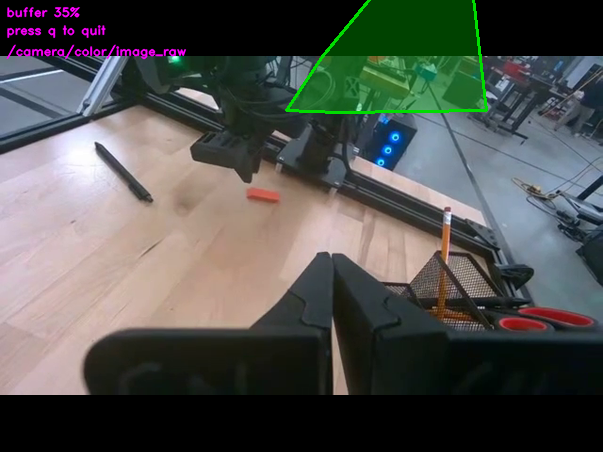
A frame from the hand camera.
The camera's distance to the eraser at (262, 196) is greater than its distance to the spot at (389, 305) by 40.5 centimetres.
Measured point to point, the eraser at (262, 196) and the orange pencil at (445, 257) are 26.9 centimetres apart.
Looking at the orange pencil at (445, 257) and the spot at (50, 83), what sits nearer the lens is the orange pencil at (445, 257).
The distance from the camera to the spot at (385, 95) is 165.6 centimetres.
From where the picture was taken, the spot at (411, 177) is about 293.9 centimetres away.
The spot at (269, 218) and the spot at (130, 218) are 18.0 centimetres apart.
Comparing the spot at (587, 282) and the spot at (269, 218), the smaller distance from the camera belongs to the spot at (269, 218).
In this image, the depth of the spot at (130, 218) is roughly 36.6 centimetres.
